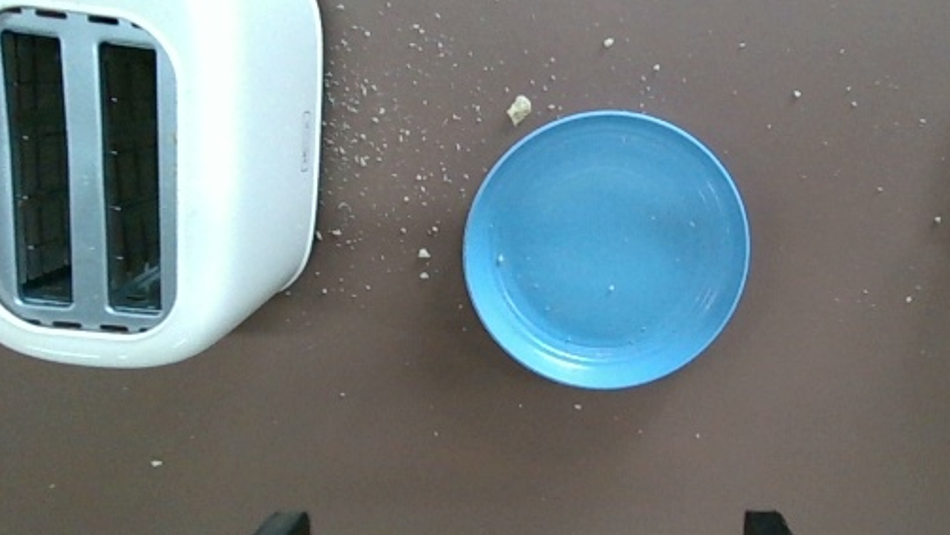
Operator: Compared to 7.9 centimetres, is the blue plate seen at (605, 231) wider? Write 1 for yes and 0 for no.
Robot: 1
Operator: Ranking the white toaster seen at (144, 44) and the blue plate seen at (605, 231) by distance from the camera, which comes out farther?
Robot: the blue plate
